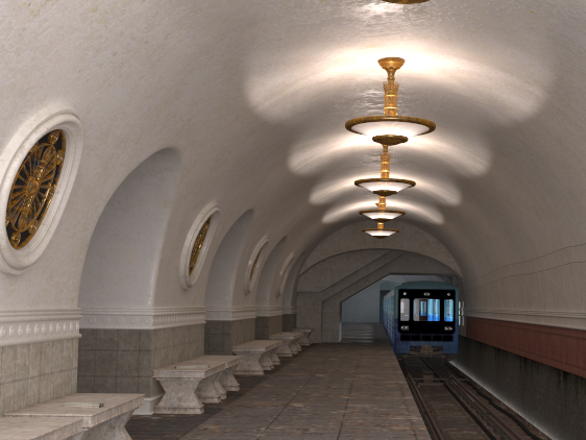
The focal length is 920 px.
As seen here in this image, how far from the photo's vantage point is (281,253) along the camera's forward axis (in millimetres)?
22483

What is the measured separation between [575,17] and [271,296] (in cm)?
1646

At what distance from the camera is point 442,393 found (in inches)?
999

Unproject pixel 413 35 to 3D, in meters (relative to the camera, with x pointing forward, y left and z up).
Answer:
(9.30, -1.22, 1.86)

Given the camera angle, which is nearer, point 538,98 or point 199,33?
point 199,33

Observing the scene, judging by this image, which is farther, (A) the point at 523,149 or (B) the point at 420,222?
(B) the point at 420,222

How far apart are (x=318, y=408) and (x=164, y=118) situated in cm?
458

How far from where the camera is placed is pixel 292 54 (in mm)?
9385

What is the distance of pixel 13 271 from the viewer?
655 centimetres

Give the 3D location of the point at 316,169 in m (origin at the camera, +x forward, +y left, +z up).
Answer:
(16.61, -0.43, 0.90)

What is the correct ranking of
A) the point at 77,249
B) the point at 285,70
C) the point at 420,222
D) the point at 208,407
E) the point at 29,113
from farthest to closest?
1. the point at 420,222
2. the point at 208,407
3. the point at 285,70
4. the point at 77,249
5. the point at 29,113

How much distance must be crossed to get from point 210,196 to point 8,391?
227 inches

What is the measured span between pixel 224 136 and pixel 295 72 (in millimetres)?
1251

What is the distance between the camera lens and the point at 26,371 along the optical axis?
7.04 metres

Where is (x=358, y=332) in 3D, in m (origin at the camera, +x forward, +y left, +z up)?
(43.63, -3.09, -5.31)

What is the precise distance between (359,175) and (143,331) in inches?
356

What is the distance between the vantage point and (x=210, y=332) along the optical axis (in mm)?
16862

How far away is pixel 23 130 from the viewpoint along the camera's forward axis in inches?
243

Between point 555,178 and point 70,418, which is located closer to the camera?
point 70,418

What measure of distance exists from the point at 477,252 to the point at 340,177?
605 centimetres

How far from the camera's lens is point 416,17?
28.5 feet

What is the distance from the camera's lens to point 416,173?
18.5 metres

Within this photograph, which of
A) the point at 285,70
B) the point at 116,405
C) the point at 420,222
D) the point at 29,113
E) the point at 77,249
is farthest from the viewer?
the point at 420,222
